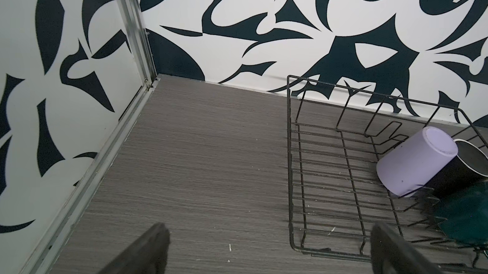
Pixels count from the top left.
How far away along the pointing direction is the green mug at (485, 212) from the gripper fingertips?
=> 17.3 cm.
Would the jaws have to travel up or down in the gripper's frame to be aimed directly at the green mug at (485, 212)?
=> Down.
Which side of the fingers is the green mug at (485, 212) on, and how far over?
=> Right by 35.7 cm.
